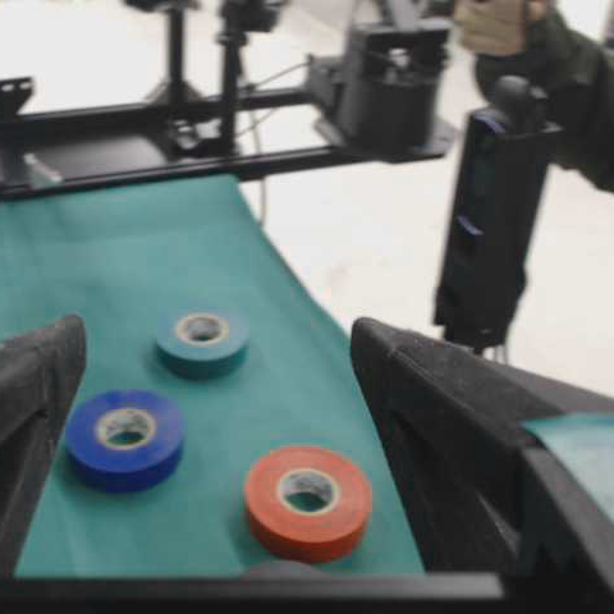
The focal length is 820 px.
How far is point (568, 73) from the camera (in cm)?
79.3
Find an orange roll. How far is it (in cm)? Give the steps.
Location: (307, 526)
Edges: (246, 504), (371, 504)
Size in pixels = 371 − 246 = 125 px
Physical size ≈ 7.3 cm
Distance from the camera = focal length × physical size ÷ size in pixels = 820 × 7.3 ÷ 125 = 47.9 cm
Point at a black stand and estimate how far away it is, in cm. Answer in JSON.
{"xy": [490, 218], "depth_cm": 40.1}
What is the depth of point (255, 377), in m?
0.60
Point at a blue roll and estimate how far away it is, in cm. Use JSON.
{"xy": [125, 461], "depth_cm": 49.8}
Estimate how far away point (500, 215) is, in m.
0.40
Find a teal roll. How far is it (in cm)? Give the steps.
Location: (201, 358)
Edges: (156, 345), (247, 345)
Size in pixels = 247 − 156 = 91 px
Physical size ≈ 6.7 cm
Distance from the camera = focal length × physical size ÷ size in pixels = 820 × 6.7 ÷ 91 = 60.4 cm
